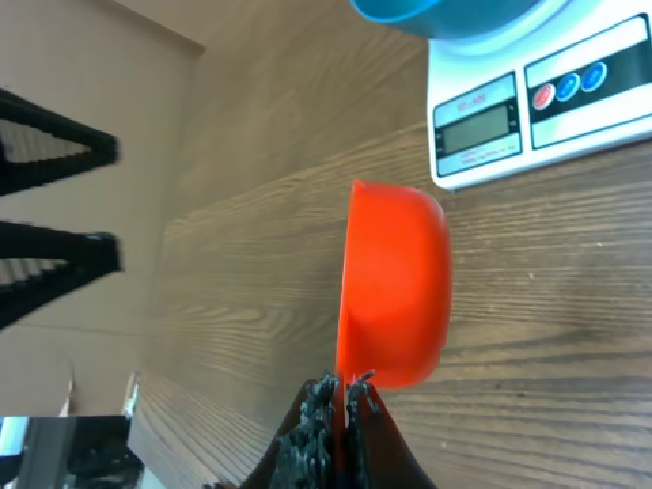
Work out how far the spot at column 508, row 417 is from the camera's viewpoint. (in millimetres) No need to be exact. Roughly 259 millimetres
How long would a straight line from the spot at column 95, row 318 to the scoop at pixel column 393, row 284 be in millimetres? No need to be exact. Roughly 866 millimetres
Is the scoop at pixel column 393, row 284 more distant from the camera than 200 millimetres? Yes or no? No
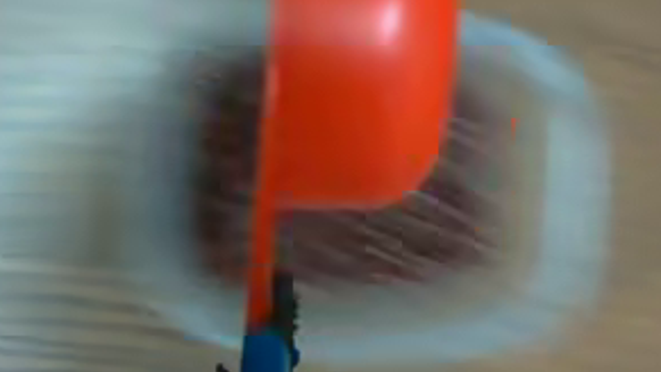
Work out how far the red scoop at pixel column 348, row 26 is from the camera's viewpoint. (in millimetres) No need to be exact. Roughly 112 millimetres
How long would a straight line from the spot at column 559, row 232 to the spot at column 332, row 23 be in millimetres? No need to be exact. Roughly 276 millimetres
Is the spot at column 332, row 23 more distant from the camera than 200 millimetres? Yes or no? No
